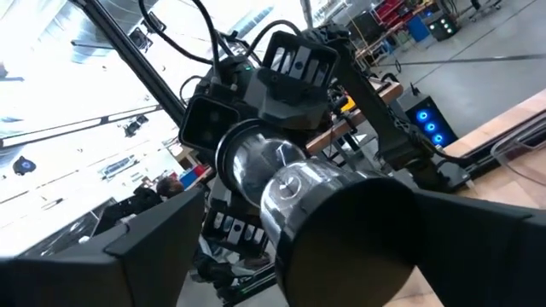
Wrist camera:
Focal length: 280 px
> Give me the range from the camera to pixel (75, 118).
Looking through the camera, pixel (75, 118) is about 13 ft away.
> Which is the closer of the two, pixel (67, 81) or pixel (156, 269)?
Between pixel (67, 81) and pixel (156, 269), the one closer to the camera is pixel (156, 269).
> Say the depth of pixel (78, 174).
From where the picture was taken, pixel (78, 174) is about 14 ft away.
> Tell which is farther away: pixel (374, 182) or pixel (39, 72).
Given pixel (374, 182) and pixel (39, 72), the farther one from the lens is pixel (39, 72).
> Can you tell if pixel (39, 188) is more than 30 ft away from the camera? Write 1 for yes and 0 for no.
0
